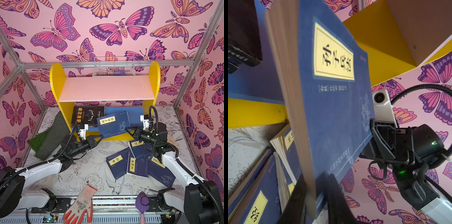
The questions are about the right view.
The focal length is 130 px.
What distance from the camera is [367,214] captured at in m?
0.687

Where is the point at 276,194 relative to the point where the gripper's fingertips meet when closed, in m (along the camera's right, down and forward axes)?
(-0.125, 0.125, 0.172)

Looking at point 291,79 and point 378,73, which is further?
point 378,73

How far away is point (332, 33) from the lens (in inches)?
4.02

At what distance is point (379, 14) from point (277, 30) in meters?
0.379

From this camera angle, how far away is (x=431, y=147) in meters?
0.301

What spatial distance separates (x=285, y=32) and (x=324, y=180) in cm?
8.6

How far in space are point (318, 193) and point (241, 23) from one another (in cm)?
13.7

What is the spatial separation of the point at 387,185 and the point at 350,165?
0.654 meters

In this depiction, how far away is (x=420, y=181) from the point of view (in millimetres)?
305

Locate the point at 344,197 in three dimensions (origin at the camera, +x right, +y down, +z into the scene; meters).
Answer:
(0.002, 0.044, 0.071)

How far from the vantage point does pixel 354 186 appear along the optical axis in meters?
0.700

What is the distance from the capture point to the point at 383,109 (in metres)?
0.287

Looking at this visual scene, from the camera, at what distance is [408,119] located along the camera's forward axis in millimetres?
666

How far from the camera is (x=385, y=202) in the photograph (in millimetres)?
677

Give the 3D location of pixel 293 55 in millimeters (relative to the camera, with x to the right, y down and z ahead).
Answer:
(-25, -28, 63)

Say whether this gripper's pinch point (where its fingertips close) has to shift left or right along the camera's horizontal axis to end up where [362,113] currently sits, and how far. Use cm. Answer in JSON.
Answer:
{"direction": "right", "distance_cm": 4.8}

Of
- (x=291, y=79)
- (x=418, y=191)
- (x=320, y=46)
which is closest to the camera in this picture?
(x=291, y=79)

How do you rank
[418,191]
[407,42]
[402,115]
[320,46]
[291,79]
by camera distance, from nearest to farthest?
[291,79], [320,46], [418,191], [407,42], [402,115]

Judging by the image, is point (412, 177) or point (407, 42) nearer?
point (412, 177)

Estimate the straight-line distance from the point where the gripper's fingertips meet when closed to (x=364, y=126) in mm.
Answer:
111

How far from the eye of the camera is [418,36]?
0.277m

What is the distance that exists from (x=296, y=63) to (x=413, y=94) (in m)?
0.704

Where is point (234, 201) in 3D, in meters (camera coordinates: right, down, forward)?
(-0.174, 0.139, 0.181)

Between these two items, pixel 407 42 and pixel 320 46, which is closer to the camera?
pixel 320 46

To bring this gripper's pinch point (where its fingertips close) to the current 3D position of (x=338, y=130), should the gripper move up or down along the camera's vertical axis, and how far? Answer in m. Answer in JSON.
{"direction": "up", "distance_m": 0.034}

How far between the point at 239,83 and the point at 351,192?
74.3cm
